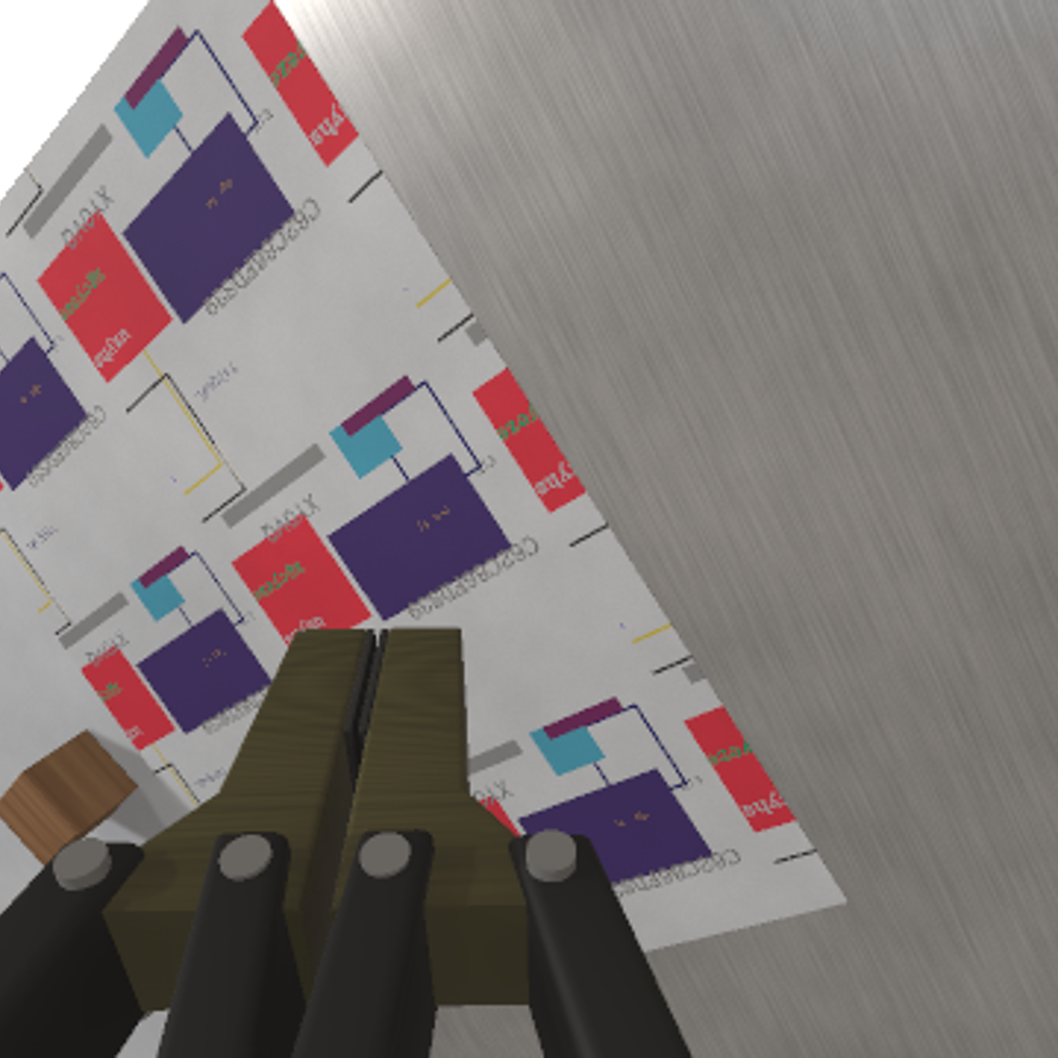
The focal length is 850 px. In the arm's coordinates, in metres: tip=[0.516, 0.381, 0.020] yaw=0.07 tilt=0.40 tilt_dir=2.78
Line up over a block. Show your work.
Block: pixel (63, 794)
Spot straight below the gripper: (602, 462)
Offset right in the image ≈ -0.195 m
Offset up in the image ≈ -0.135 m
Image right, in the arm's axes = (cos(yaw), sin(yaw)) = (cos(0.07), sin(0.07)) = (0.998, 0.070)
Image up, in the arm's axes = (-sin(yaw), cos(yaw)) = (-0.070, 0.998)
Move = offset right × image right + offset up × image up = -0.195 × (0.998, 0.070) + (-0.135) × (-0.070, 0.998) = (-0.185, -0.148) m
Target = tip + move = (0.516, 0.381) + (-0.185, -0.148) = (0.331, 0.233) m
Distance to move = √((-0.185)² + (-0.148)²) = 0.237 m
Already lined up (within 0.02 m)? 0.237 ≥ 0.02, so no
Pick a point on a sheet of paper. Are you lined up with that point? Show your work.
Sheet of paper: pixel (310, 459)
Spot straight below the gripper: (602, 462)
Offset right in the image ≈ -0.087 m
Offset up in the image ≈ -0.006 m
Image right, in the arm's axes = (cos(yaw), sin(yaw)) = (cos(0.07), sin(0.07)) = (0.998, 0.070)
Image up, in the arm's axes = (-sin(yaw), cos(yaw)) = (-0.070, 0.998)
Move = offset right × image right + offset up × image up = -0.087 × (0.998, 0.070) + (-0.006) × (-0.070, 0.998) = (-0.086, -0.012) m
Target = tip + move = (0.516, 0.381) + (-0.086, -0.012) = (0.430, 0.369) m
Distance to move = √((-0.086)² + (-0.012)²) = 0.087 m
Lined up (within 0.02 m)? 0.087 ≥ 0.02, so no
